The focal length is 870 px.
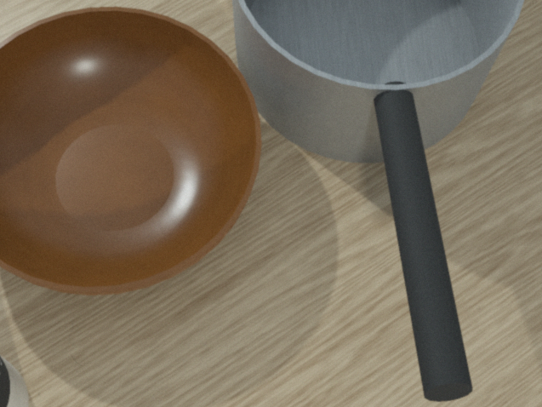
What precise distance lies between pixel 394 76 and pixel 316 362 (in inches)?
7.76

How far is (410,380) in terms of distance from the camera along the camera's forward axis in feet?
1.626

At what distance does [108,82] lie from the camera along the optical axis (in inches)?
21.80

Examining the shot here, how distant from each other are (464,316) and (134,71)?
0.834ft

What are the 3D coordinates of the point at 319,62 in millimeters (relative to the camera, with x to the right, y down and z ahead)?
(32, -93, 573)

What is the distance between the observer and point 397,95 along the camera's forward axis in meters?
0.459

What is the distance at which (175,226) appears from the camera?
0.523m

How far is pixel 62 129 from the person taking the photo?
1.798 feet

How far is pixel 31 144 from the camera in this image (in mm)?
540

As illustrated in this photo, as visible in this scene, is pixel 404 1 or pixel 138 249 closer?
pixel 138 249

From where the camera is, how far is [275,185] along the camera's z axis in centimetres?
54.2

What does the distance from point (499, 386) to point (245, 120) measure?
0.703ft

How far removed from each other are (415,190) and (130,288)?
158 millimetres

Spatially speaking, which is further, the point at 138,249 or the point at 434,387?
the point at 138,249

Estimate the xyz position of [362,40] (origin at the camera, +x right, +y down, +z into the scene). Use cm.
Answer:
(6.1, -10.9, 58.0)

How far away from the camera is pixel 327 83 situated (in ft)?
1.534

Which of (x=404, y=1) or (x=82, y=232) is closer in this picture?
(x=82, y=232)

